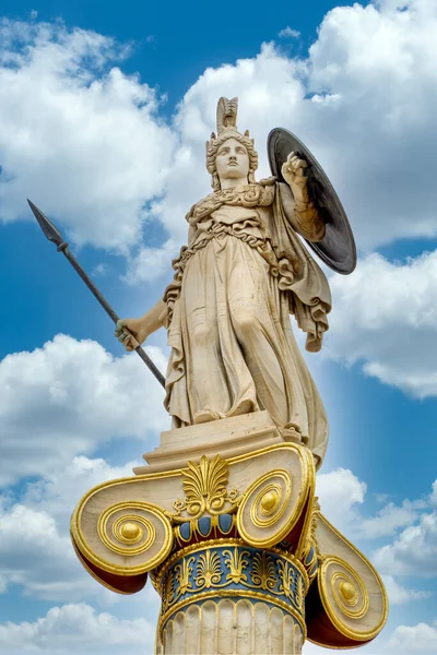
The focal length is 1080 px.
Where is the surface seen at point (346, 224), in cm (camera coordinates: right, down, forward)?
(178, -143, 1499)

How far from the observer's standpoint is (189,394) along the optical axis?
1399 cm

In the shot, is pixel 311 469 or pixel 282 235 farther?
pixel 282 235

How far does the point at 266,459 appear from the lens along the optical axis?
12328mm

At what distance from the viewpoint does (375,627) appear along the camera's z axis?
43.0ft

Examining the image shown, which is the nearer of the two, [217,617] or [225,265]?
[217,617]

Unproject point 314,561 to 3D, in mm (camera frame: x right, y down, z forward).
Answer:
(1127, 2764, 12758)

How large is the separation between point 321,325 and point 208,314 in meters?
1.80

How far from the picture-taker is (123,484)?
12836mm

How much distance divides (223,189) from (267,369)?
139 inches

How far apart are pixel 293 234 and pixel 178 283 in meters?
1.80

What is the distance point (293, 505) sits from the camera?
11641 millimetres

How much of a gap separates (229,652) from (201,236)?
20.4 feet

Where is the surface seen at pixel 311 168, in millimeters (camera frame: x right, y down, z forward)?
(1292, -2199, 14969)

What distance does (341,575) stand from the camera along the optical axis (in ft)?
43.3

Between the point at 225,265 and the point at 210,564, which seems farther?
the point at 225,265

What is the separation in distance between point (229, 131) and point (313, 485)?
7.03 metres

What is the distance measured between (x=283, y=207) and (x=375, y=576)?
214 inches

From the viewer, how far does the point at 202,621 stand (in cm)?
1157

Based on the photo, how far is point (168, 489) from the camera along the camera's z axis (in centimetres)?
1273

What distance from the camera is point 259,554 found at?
12.0 meters
